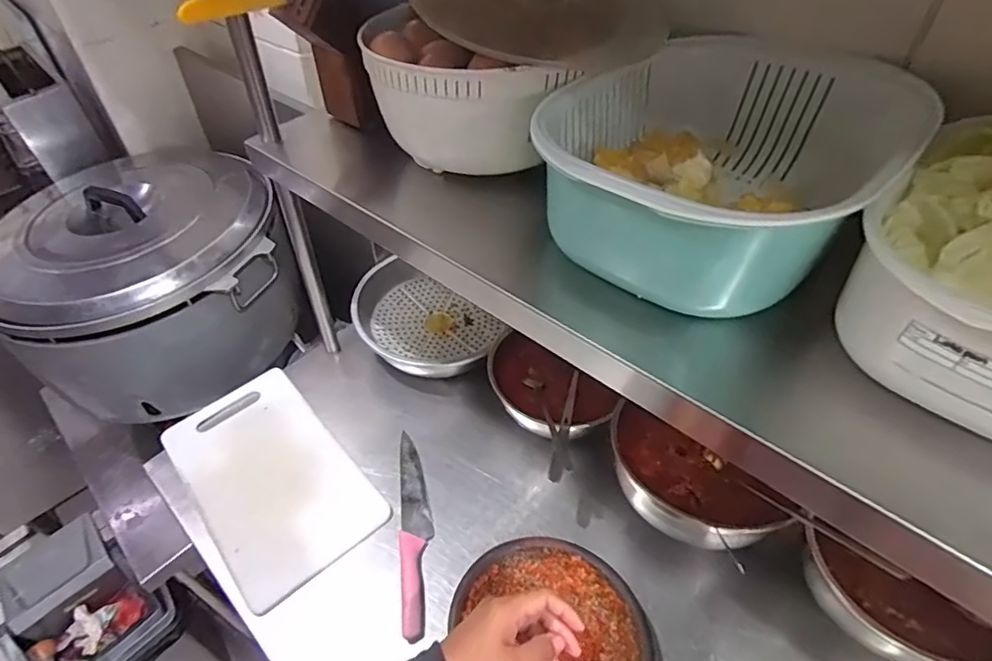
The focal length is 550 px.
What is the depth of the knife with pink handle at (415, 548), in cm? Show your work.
Edge pixels: (413, 442), (411, 644)
Physical size ≈ 25.0 cm
Apparent size = √((413 - 411)² + (644 - 442)²) = 202 px
Depth = focal length · physical size / apparent size = 550 · 25.0 / 202 = 68.1 cm
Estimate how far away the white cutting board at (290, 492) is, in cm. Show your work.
Edge pixels: (206, 406), (327, 568)
Physical size ≈ 27.7 cm
Apparent size = √((327 - 206)² + (568 - 406)²) = 202 px
Depth = focal length · physical size / apparent size = 550 · 27.7 / 202 = 75.4 cm
